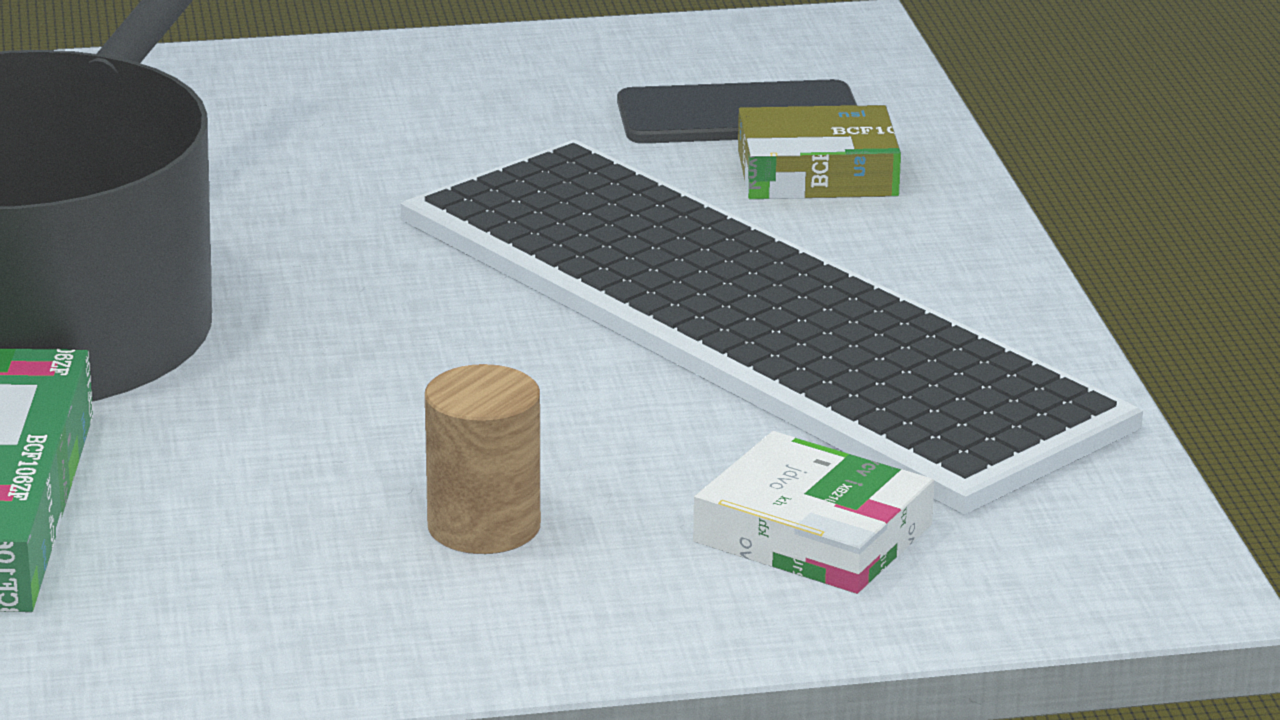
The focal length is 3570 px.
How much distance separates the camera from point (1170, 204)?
3.57 m

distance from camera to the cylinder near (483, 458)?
1.66 m

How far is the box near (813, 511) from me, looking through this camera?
1.68 m

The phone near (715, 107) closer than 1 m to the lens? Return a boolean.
false

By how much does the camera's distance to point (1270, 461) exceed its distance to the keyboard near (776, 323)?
1.24 m

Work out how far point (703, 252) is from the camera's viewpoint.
1.94 m

